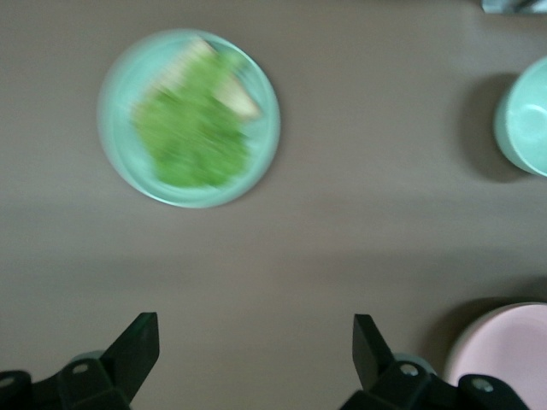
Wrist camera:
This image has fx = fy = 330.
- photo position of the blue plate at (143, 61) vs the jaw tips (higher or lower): higher
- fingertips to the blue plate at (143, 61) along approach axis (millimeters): 228
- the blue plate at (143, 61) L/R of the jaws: left
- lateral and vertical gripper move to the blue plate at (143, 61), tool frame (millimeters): left 141, then up 210
